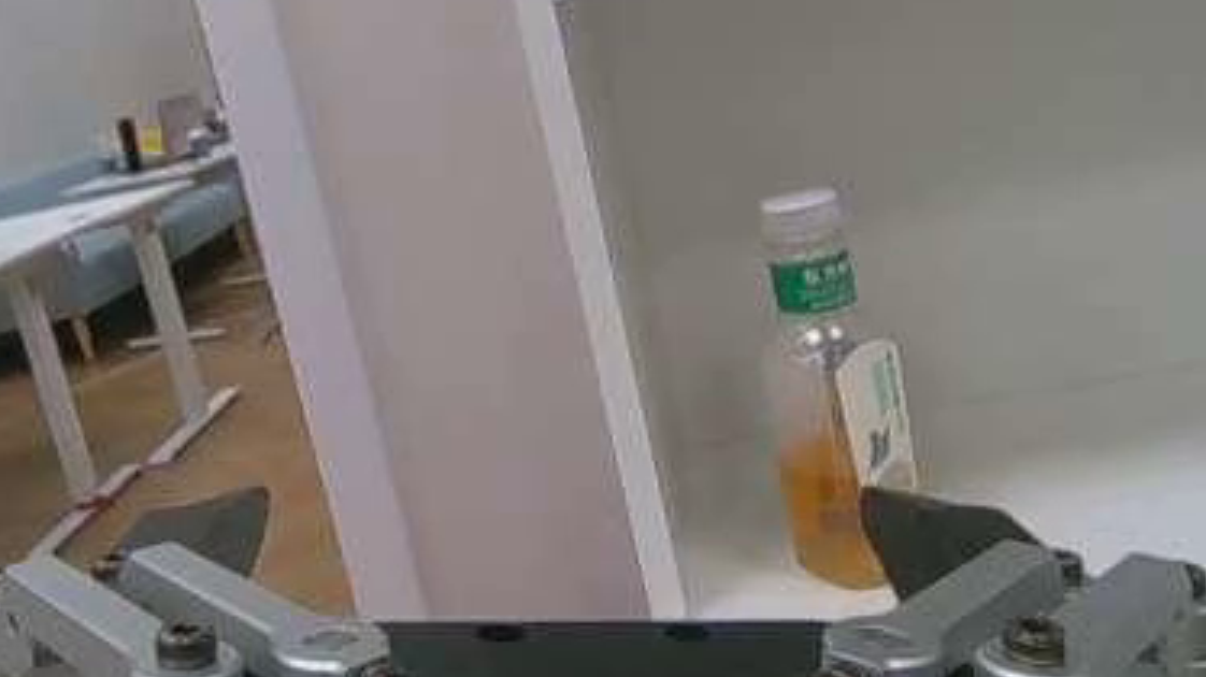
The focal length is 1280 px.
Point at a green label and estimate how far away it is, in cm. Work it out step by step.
Pixel: (814, 285)
Edge pixels: (776, 292), (853, 280)
Size in the image = sqrt((853 - 776)^2 + (292 - 280)^2) = 78 px
Physical size: about 3.7 cm
Distance from the camera = focal length * physical size / size in the image = 1280 * 3.7 / 78 = 60.7 cm
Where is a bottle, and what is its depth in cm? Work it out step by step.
Pixel: (801, 220)
Edge pixels: (797, 195), (835, 580)
Size in the image = sqrt((835 - 797)^2 + (580 - 195)^2) = 387 px
Physical size: about 20.0 cm
Distance from the camera = focal length * physical size / size in the image = 1280 * 20.0 / 387 = 66.1 cm
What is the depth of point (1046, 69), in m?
0.782
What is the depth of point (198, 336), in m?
4.612
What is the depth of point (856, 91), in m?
0.799
